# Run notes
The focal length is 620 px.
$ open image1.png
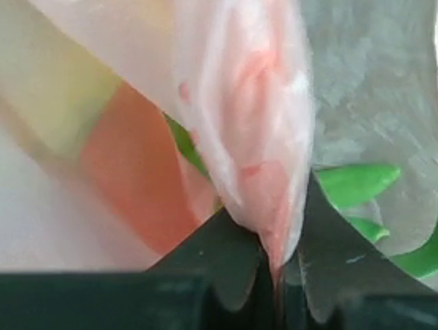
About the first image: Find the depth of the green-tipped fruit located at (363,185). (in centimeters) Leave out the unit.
27.2
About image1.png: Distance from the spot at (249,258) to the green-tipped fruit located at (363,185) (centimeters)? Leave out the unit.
19.4
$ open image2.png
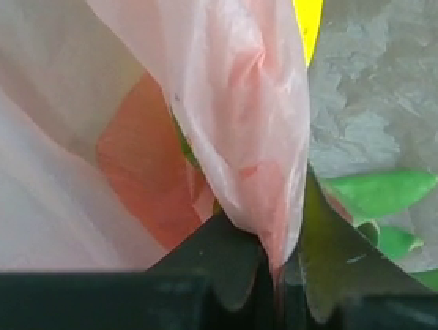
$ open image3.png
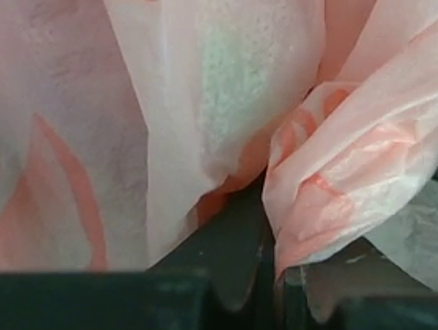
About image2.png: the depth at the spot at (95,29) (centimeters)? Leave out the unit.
25.5
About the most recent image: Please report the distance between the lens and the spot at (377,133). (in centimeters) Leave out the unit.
10.4
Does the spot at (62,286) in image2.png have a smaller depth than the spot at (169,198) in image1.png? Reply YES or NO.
YES
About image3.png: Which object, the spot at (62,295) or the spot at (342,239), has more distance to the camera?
spot at (342,239)
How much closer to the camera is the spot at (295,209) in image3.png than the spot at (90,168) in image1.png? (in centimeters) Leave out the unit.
15.5
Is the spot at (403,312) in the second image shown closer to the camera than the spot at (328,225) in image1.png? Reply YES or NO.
YES
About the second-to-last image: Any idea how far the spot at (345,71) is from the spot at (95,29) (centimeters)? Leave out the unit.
11.5
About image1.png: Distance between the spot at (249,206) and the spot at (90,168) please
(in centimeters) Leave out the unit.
16.3
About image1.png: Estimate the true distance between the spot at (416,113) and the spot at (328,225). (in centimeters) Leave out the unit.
21.0
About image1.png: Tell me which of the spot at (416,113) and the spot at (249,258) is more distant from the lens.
spot at (416,113)
